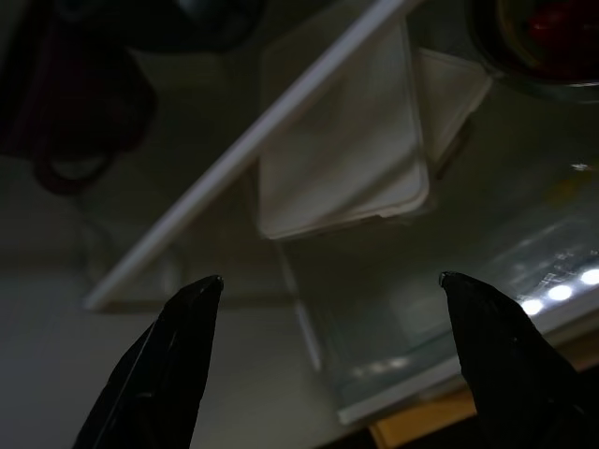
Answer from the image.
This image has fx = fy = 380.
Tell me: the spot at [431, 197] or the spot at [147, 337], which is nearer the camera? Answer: spot at [147, 337]
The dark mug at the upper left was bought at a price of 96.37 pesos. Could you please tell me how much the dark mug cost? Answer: 96.37 pesos
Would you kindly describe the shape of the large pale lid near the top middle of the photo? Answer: It is roughly a rectangle with rounded corners.
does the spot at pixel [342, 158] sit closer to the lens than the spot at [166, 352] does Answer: No
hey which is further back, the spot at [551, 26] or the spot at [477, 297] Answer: spot at [551, 26]
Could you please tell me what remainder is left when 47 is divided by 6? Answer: The remainder is 5, since 6 times 7 is 42.
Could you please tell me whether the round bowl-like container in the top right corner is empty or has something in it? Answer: It has something in it
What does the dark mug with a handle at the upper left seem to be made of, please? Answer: Ceramic, it seems
